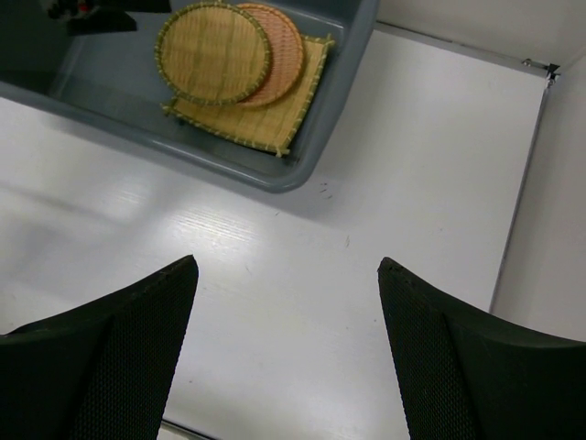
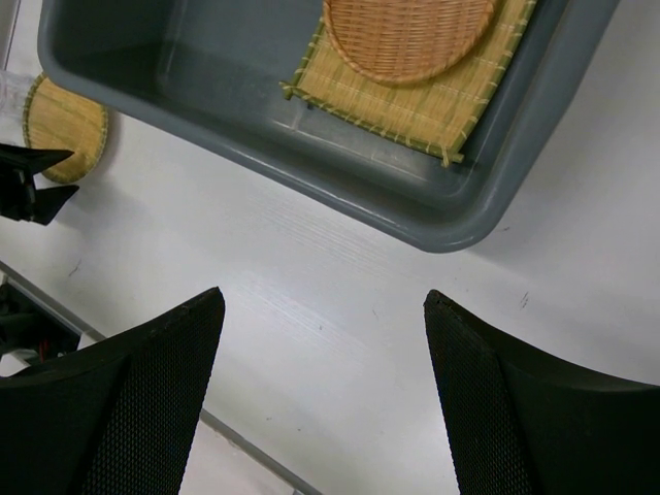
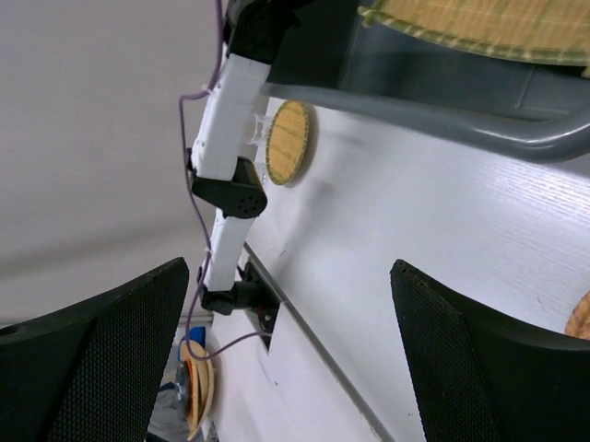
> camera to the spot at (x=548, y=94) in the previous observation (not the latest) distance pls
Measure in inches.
10.4
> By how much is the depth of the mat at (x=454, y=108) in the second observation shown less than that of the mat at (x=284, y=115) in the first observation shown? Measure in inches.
6.4
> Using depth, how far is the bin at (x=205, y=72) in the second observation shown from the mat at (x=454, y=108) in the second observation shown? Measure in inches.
12.7
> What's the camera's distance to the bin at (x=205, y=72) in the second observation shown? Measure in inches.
20.6
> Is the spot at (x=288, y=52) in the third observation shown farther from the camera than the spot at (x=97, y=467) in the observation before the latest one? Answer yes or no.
Yes.
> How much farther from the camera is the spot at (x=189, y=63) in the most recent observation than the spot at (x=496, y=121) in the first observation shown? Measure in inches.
10.0
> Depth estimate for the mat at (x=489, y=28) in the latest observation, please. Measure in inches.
13.6
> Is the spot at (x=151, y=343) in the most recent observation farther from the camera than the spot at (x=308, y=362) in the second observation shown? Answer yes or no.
No.
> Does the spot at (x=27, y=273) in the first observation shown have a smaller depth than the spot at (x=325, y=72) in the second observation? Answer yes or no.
No.
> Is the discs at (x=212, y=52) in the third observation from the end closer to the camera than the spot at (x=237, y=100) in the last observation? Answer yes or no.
No.
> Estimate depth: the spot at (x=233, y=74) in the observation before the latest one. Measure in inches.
20.1
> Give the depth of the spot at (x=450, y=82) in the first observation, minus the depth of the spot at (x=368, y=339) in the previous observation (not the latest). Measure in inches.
4.7
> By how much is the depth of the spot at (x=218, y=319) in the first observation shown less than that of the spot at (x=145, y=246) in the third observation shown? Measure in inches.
16.1
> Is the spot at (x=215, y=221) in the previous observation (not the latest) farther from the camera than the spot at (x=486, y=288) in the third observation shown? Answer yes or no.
Yes.
